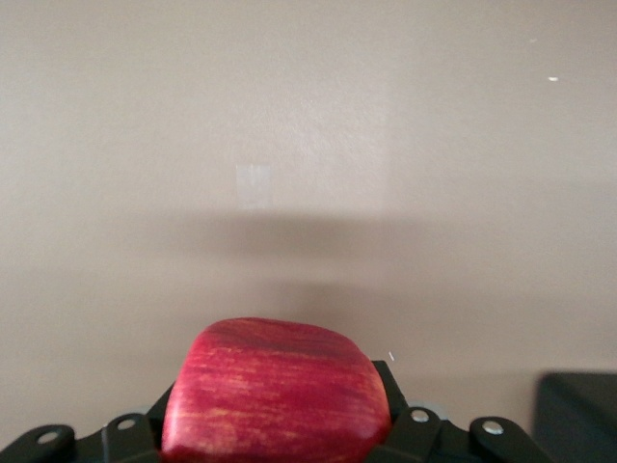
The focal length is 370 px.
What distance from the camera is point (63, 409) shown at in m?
0.286

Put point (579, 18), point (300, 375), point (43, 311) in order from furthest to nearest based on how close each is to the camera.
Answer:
point (43, 311), point (579, 18), point (300, 375)

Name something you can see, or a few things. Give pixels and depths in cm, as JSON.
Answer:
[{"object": "apple", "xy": [277, 392], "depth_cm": 9.8}]

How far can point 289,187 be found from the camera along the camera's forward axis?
0.855ft

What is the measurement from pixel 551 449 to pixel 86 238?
0.361 m

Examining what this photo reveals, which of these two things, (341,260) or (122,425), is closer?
(122,425)

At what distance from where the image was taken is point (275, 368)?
0.335 ft

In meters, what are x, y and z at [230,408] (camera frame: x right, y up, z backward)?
(-0.021, -0.044, -0.095)

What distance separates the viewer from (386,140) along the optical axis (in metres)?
0.256

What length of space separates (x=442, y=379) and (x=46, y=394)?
30.3 cm

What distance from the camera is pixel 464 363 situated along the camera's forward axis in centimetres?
28.0

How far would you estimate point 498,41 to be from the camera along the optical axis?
246mm

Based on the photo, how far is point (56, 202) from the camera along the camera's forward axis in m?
0.262

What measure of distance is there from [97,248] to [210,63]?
0.152 metres

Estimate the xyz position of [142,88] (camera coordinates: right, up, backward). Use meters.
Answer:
(-0.115, 0.100, -0.251)

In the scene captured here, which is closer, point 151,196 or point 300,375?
point 300,375

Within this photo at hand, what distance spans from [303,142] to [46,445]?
208 millimetres

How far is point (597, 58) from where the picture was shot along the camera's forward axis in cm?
24.8
